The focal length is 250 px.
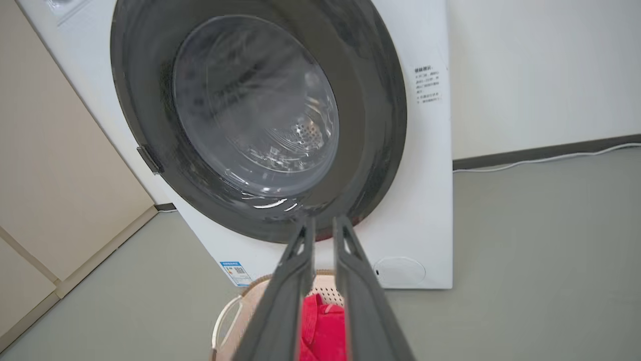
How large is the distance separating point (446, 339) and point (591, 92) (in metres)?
0.721

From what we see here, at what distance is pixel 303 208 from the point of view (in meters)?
0.437

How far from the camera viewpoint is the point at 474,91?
659mm

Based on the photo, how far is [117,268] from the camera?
100.5 centimetres

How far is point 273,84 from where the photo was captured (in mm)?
371

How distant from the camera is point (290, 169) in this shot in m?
0.446

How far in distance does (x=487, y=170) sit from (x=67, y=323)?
1.547m

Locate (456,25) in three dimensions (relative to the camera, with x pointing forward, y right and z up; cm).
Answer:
(58.7, 33.9, 38.2)

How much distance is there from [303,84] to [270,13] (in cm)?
10.0

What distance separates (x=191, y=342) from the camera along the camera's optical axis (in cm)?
61.6

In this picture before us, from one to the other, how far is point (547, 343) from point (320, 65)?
592mm

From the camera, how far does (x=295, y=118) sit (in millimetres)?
401

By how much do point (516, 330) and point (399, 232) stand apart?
281 millimetres

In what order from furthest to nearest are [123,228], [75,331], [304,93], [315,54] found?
[123,228]
[75,331]
[304,93]
[315,54]

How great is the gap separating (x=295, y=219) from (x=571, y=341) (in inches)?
20.75

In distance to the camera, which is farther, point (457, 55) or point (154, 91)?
point (457, 55)

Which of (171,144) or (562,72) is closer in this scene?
(171,144)

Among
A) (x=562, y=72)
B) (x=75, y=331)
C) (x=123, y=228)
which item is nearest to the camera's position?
(x=562, y=72)

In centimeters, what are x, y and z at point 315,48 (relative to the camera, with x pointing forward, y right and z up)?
(28.7, -0.5, 15.5)

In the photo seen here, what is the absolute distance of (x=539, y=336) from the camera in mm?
415

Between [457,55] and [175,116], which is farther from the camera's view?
[457,55]

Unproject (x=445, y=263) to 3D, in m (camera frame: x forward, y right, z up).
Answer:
(0.481, 0.250, -0.165)

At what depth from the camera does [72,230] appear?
92.6 centimetres
